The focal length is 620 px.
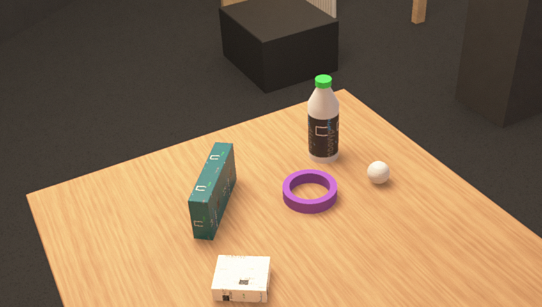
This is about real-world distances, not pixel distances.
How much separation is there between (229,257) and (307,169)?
26.7cm

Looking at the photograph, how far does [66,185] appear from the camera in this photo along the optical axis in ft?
4.001

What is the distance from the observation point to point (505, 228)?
3.483 ft

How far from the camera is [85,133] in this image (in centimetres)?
261.4

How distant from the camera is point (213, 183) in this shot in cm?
106.1

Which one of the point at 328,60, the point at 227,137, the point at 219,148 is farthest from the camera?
the point at 328,60

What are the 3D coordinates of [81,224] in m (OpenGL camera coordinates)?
(-0.346, -0.130, -1.124)

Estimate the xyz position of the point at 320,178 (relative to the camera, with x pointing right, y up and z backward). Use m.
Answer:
(0.094, -0.047, -1.172)

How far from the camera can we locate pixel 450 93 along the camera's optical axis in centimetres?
273.0

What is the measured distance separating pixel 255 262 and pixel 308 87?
1910mm

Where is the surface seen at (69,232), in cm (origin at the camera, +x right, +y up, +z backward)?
(-36.2, -14.2, -110.9)

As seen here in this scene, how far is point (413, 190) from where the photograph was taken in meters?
1.156

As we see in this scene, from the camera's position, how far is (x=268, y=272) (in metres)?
0.980

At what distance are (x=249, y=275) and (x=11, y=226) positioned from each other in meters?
1.483

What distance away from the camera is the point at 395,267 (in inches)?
39.45

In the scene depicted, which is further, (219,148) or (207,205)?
(219,148)

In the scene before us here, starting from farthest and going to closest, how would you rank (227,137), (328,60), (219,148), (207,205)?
(328,60) > (227,137) > (219,148) > (207,205)

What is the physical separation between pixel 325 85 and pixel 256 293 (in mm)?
415

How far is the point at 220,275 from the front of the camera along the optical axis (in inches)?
38.13

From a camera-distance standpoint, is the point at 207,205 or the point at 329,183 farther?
the point at 329,183

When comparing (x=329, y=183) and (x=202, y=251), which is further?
(x=329, y=183)

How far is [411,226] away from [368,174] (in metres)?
0.136

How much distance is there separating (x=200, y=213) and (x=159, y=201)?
156 millimetres
